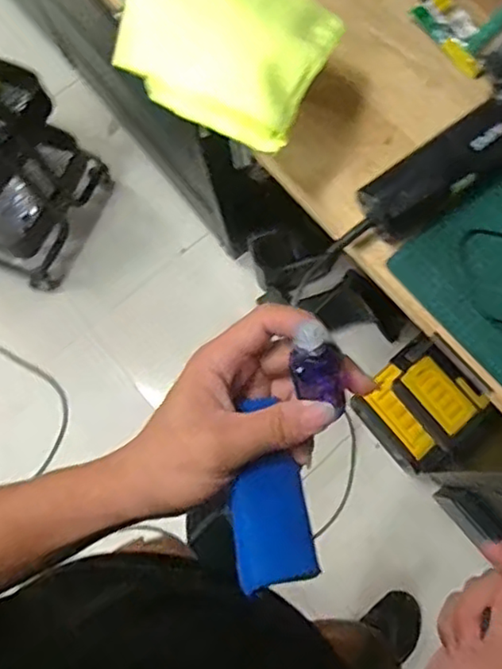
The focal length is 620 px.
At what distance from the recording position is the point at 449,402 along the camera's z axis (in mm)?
1171

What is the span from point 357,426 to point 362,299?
0.956 feet

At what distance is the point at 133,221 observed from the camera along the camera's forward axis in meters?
1.578

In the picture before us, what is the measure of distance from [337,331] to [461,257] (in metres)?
0.788

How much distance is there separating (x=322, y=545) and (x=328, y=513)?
6.5 cm

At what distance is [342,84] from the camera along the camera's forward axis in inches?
26.78

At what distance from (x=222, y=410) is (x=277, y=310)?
62 mm

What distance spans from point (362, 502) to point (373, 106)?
0.966 m

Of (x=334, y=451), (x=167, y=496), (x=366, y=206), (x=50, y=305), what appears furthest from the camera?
(x=50, y=305)

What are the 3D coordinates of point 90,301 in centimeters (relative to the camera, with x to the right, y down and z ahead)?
(-40.6, -8.8, 161.5)

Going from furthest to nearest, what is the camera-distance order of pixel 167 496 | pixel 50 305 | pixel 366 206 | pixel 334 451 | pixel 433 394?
1. pixel 50 305
2. pixel 334 451
3. pixel 433 394
4. pixel 366 206
5. pixel 167 496

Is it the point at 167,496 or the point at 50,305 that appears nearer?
the point at 167,496

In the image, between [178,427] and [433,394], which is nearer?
[178,427]

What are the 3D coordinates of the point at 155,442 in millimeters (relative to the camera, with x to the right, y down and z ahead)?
(-52, 58, 360)

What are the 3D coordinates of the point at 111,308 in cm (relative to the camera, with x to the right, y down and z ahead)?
(-35.2, -7.0, 161.7)

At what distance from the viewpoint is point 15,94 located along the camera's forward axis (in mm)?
1221

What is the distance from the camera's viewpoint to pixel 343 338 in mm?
1426

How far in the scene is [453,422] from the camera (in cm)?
117.0

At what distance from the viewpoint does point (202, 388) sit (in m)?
0.357

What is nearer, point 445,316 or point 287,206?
point 445,316

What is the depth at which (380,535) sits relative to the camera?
4.530ft

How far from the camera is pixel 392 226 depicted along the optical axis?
62.4 centimetres

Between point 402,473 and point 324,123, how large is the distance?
93.6 cm
